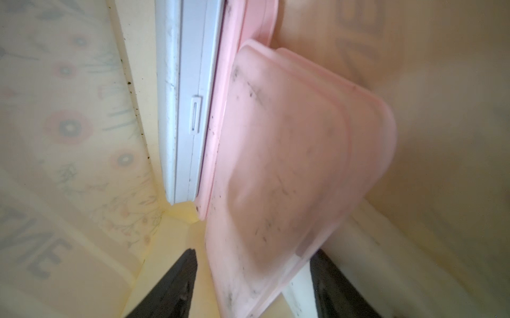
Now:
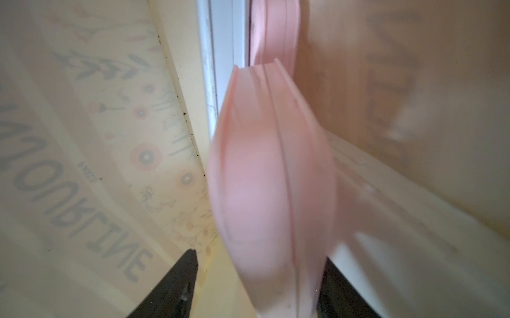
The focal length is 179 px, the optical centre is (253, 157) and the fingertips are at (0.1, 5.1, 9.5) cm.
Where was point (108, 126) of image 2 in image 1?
[8, 79]
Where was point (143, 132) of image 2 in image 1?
[66, 95]
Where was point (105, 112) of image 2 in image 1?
[5, 59]
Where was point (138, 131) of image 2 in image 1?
[58, 93]
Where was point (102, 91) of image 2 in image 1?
[3, 27]
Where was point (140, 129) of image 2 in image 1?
[62, 91]
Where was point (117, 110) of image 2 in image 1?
[25, 60]
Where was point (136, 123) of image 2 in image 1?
[56, 83]
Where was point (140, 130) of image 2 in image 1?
[62, 93]
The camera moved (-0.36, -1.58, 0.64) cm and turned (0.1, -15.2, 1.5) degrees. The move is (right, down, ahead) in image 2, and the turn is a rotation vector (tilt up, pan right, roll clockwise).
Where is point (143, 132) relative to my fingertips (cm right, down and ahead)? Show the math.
Same point in image 1: (66, 95)
Lens distortion: small, but non-square pixels can throw off triangulation
Estimated depth ≈ 18.4 cm
Right of the camera ≈ -11.3 cm
Down from the camera ≈ -2.4 cm
Offset = (right, down, depth) - fingertips = (-11.3, -2.4, 18.4) - (0.1, 5.1, 9.5) = (-11.4, -7.5, 8.9) cm
Between the fingers? no
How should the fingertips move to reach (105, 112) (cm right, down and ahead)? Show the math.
Same point in image 1: (5, 59)
Lens distortion: small, but non-square pixels can throw off triangulation
Estimated depth ≈ 15.7 cm
Right of the camera ≈ -13.0 cm
Down from the camera ≈ -3.7 cm
Offset = (right, down, depth) - fingertips = (-13.0, -3.7, 15.7) - (0.1, 5.1, 9.5) = (-13.1, -8.8, 6.2) cm
Between the fingers? no
